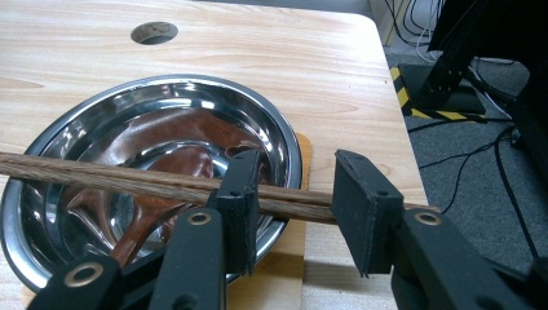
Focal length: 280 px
front-most of the surface at (313, 14), the surface at (140, 162): the surface at (140, 162)
front-most of the surface at (527, 18), the surface at (340, 25): the surface at (340, 25)
front-most of the surface at (39, 175), the surface at (175, 97): the surface at (39, 175)
the surface at (358, 209) z distance from camera: 8 centimetres
